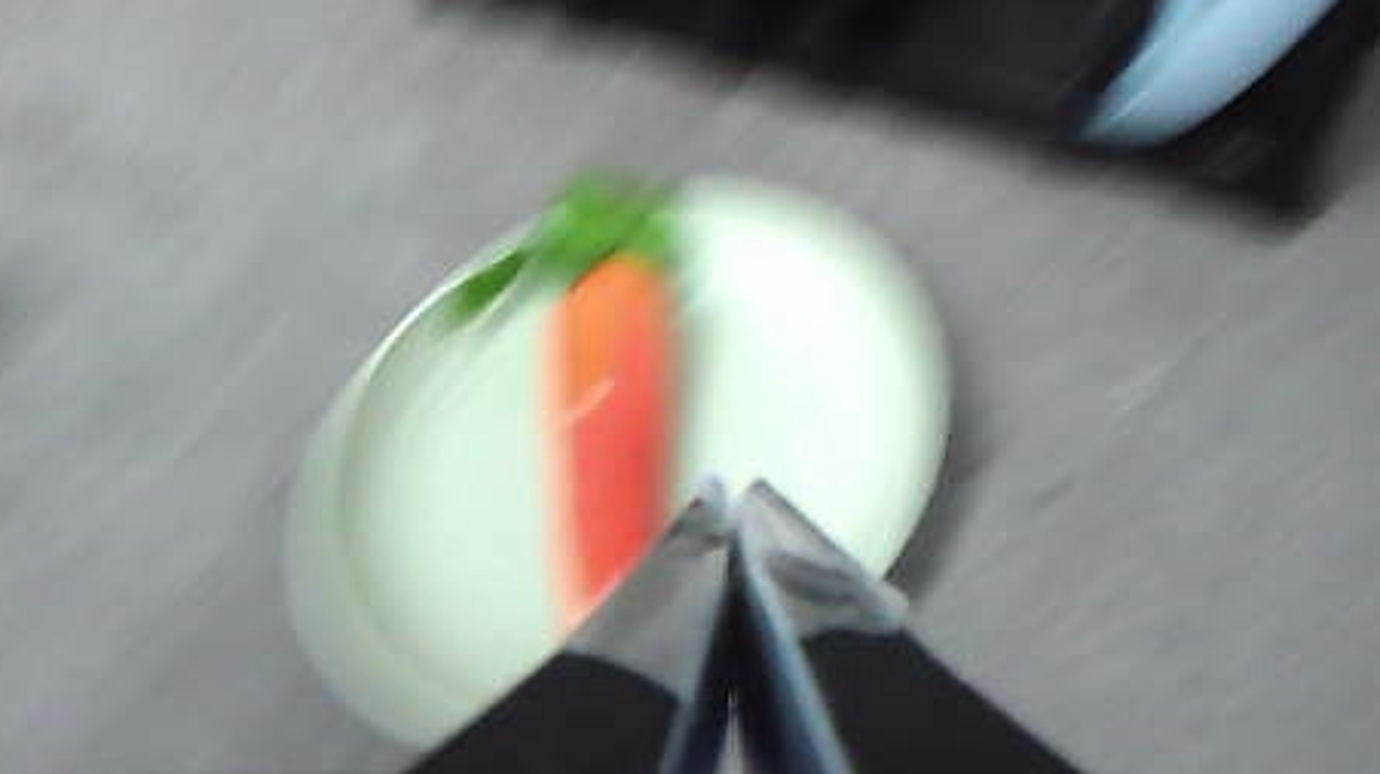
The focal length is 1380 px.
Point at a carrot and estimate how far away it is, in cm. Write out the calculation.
Pixel: (613, 316)
Edges: (549, 439), (668, 439)
Size in pixels = 668 - 549 = 119 px
Actual size: about 3.9 cm
Distance from the camera = focal length * actual size / size in pixels = 1380 * 3.9 / 119 = 45.2 cm
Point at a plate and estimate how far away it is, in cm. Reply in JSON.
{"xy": [812, 341], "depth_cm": 46.3}
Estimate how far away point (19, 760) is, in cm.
42.2
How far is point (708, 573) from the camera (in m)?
0.111
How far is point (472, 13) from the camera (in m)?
0.632
